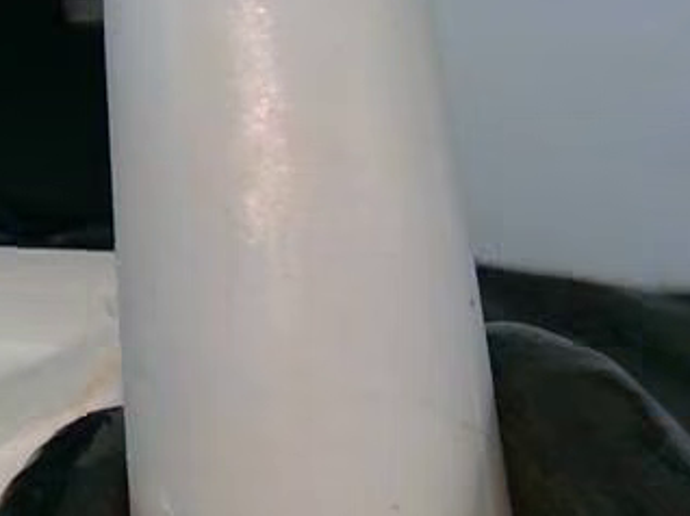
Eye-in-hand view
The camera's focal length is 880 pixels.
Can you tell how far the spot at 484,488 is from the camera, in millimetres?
Maybe 75 mm.

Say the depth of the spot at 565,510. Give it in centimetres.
The spot at 565,510 sits about 7.0 cm away.

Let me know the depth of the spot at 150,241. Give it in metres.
The camera is 0.076 m from the spot at 150,241.

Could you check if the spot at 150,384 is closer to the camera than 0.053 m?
No

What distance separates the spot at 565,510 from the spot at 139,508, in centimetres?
My estimate is 3.5 cm.

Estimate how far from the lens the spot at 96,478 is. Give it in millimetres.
Close to 73 mm.

